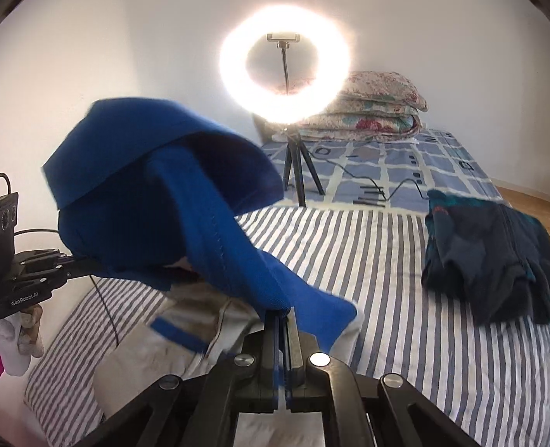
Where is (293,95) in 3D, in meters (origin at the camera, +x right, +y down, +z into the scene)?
(0.039, -0.284, 0.474)

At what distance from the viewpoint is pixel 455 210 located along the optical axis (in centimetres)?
32.2

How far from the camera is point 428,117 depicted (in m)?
1.138

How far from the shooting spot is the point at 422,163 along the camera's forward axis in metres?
0.710

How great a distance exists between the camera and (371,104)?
0.860 meters

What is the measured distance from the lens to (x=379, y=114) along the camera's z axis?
881 mm

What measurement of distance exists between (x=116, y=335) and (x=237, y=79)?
1.955 ft

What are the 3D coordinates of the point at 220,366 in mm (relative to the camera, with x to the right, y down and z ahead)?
(-18, 46, 65)

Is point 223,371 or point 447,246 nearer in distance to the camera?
point 223,371

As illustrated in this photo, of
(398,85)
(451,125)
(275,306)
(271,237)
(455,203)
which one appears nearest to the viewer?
(275,306)

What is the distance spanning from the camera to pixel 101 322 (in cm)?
36.0

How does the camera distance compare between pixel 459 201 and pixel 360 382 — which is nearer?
pixel 360 382

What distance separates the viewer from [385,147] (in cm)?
88.1

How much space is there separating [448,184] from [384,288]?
48.8cm

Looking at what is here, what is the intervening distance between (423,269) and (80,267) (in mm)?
469

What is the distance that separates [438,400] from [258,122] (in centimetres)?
122.9

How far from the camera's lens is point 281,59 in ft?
4.173
